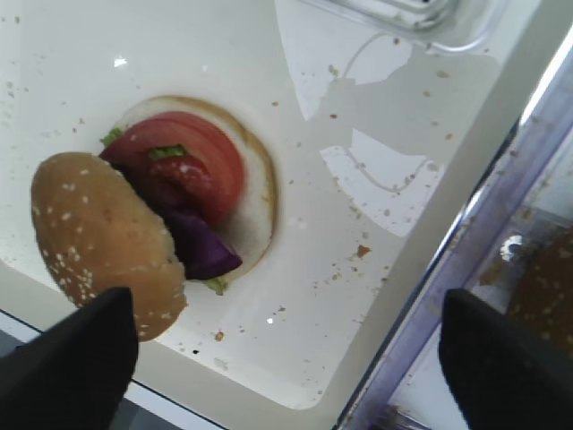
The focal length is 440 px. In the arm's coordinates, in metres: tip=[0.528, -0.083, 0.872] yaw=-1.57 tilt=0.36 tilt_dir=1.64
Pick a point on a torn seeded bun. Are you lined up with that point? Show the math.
Torn seeded bun: pixel (102, 241)
Going straight down, the gripper lands at: (359, 198)
Gap right in the picture ≈ -0.080 m
Gap up in the picture ≈ 0.000 m
Picture right, in the arm's axes = (cos(yaw), sin(yaw)) = (cos(-1.57), sin(-1.57)) = (0.001, -1.000)
Picture up, in the arm's axes = (-sin(yaw), cos(yaw)) = (1.000, 0.001)
Move = gap right × picture right + gap up × picture up = -0.080 × (0.001, -1.000) + 0.000 × (1.000, 0.001) = (0.000, 0.080) m
Target = tip + move = (0.528, -0.083) + (0.000, 0.080) = (0.528, -0.003) m
Length of the move = √(0.000² + 0.080²) = 0.080 m
Lined up (within 0.02 m)? 0.080 ≥ 0.02, so no
